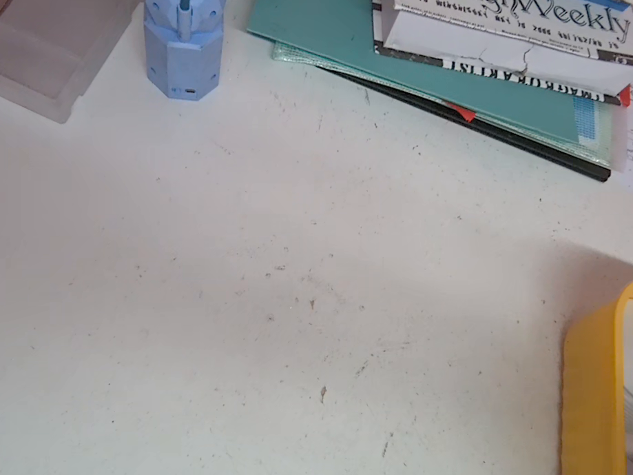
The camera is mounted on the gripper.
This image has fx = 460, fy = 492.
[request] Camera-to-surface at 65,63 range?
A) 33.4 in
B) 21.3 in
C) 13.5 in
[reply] C)
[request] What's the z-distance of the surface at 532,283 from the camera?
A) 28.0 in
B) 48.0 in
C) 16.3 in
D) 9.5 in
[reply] C)
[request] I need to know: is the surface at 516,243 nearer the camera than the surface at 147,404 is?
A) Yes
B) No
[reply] B)
